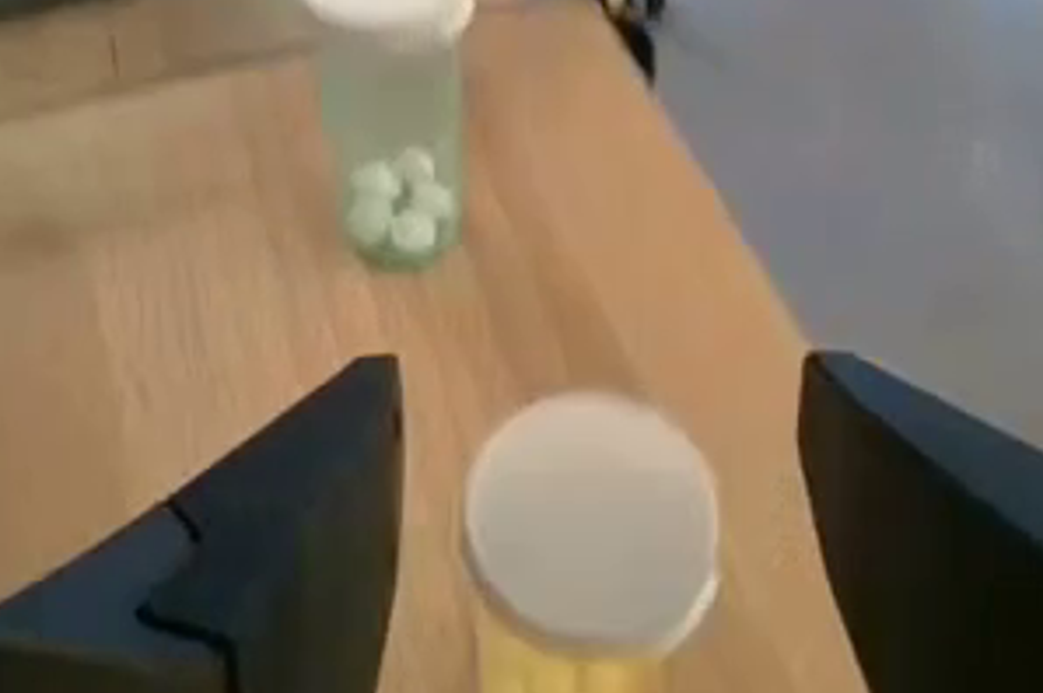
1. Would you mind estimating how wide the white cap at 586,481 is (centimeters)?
2.5 centimeters
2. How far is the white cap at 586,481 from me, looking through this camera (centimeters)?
11.5 centimeters
